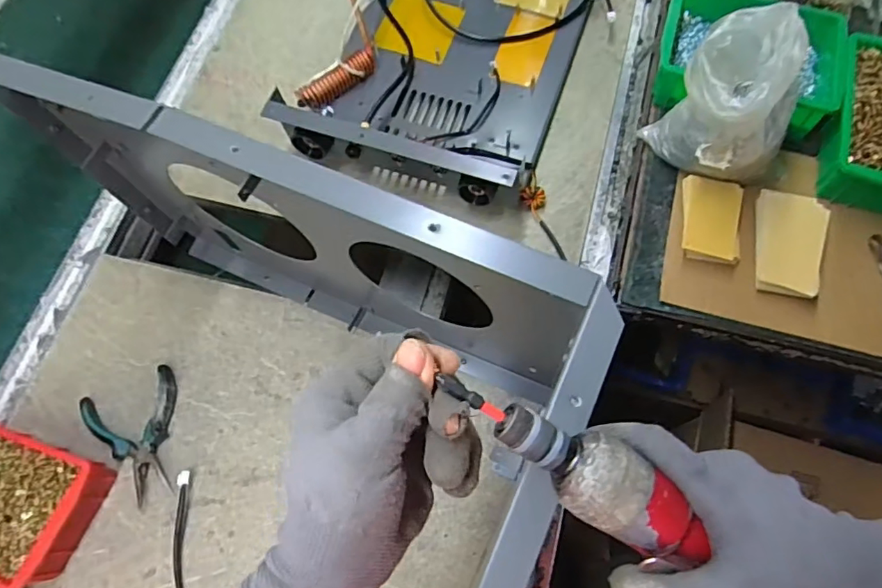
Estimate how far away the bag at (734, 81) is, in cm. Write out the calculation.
Opposite edges: (796, 3), (682, 171)
Real span across the view ≈ 25.1 cm
Apparent span = sqrt((796 - 682)^2 + (171 - 3)^2) = 203 px
Focal length ≈ 520 px
Distance = focal length * real span / apparent span = 520 * 25.1 / 203 = 64.3 cm
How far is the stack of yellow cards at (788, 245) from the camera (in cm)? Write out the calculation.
Opposite edges: (792, 193), (792, 297)
Real span across the view ≈ 13.3 cm
Apparent span = 297 - 193 = 104 px
Distance = focal length * real span / apparent span = 520 * 13.3 / 104 = 66.5 cm
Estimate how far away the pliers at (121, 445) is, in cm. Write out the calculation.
Opposite edges: (91, 398), (138, 506)
Real span across the view ≈ 13.4 cm
Apparent span = sqrt((138 - 91)^2 + (506 - 398)^2) = 118 px
Distance = focal length * real span / apparent span = 520 * 13.4 / 118 = 59.1 cm
